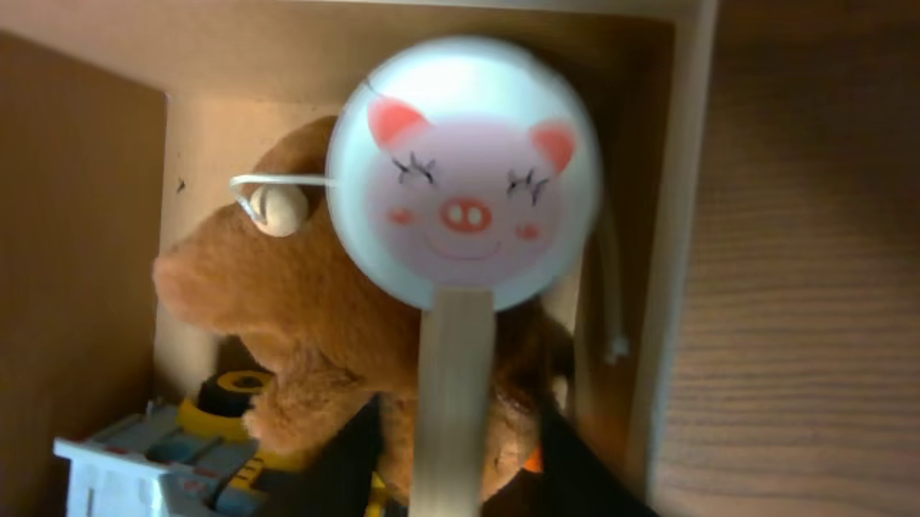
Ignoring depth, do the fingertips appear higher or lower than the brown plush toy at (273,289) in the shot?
Lower.
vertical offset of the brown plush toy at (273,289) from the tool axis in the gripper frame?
2.2 cm up.
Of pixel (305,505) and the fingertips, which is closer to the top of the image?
The fingertips.
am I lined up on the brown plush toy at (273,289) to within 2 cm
No.
